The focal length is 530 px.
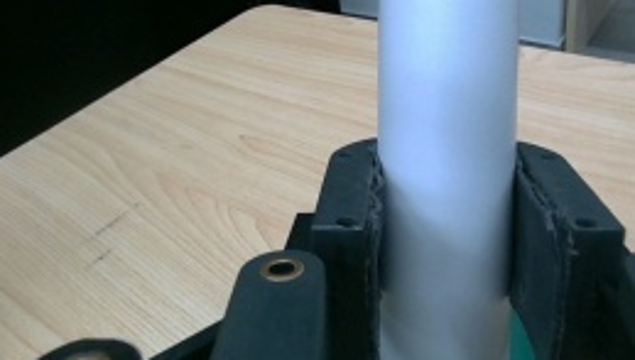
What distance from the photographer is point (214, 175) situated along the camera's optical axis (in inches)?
14.01

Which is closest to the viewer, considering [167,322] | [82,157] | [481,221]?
[481,221]

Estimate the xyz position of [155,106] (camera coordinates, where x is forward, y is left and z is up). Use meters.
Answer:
(0.443, 0.126, 0.059)

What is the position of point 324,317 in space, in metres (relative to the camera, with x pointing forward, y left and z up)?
(0.063, -0.001, -0.016)

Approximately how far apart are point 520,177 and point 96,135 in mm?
394

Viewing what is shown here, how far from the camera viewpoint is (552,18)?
1.31m

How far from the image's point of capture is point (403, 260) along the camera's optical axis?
3.57 inches

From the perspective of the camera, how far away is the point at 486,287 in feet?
0.29

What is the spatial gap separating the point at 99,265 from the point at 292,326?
0.28 meters

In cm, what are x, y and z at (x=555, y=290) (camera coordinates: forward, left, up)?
(7.2, -3.4, -1.6)

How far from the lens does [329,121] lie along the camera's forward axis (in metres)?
0.37

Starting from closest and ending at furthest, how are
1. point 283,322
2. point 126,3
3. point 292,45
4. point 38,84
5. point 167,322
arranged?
1. point 283,322
2. point 167,322
3. point 292,45
4. point 38,84
5. point 126,3

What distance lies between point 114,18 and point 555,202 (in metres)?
1.13

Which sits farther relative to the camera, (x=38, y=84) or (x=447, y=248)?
(x=38, y=84)

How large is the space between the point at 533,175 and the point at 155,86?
42.4 centimetres

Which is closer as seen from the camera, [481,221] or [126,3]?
[481,221]

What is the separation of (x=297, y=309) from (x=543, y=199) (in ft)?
0.14

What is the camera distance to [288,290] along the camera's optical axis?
0.07m

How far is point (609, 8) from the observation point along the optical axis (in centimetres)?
153.6

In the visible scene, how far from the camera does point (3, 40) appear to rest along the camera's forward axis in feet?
3.12

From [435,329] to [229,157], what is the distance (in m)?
0.29

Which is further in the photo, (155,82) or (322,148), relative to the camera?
(155,82)

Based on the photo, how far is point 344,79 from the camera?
412mm
